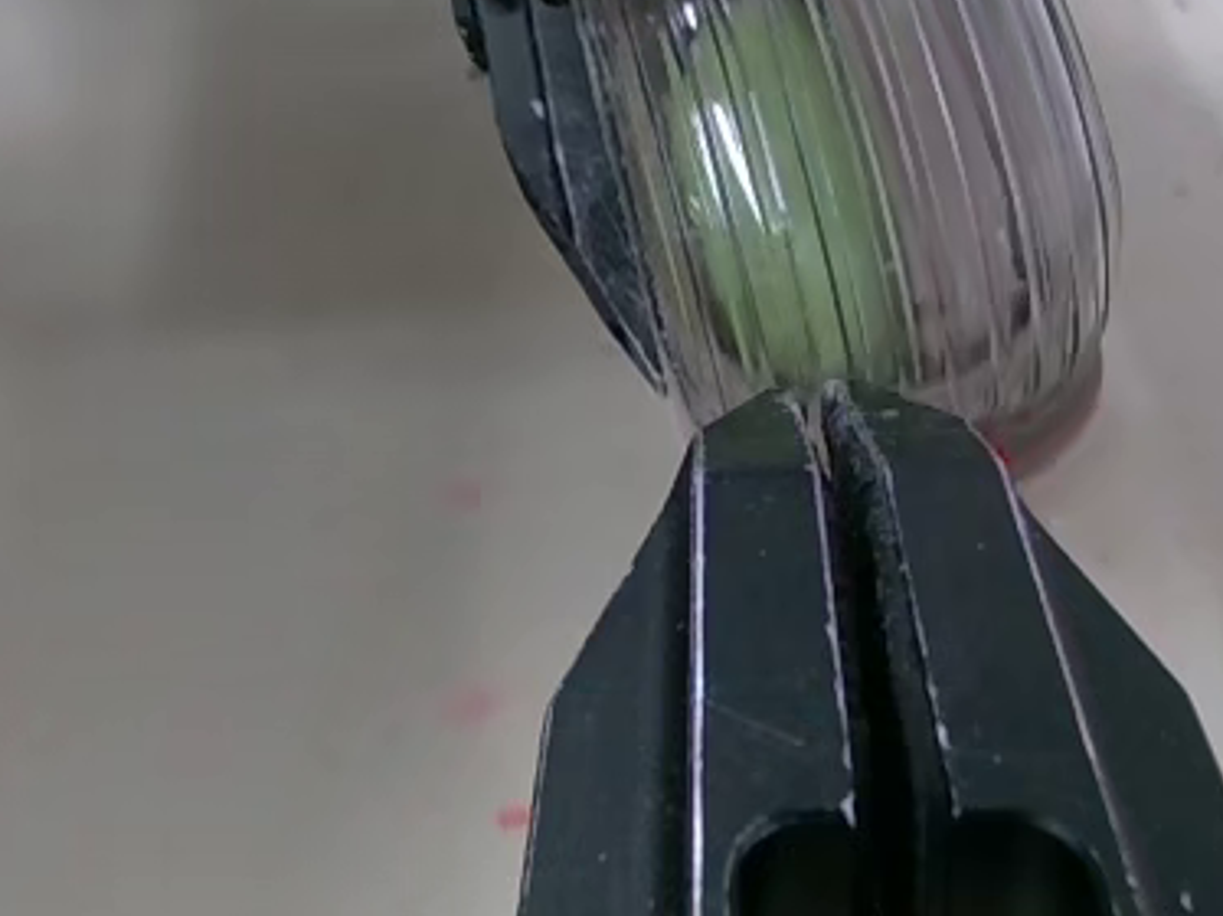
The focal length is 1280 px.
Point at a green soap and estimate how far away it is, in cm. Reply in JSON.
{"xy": [789, 240], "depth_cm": 12.2}
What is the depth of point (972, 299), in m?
0.124
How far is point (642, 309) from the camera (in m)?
0.144
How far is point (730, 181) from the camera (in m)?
0.124
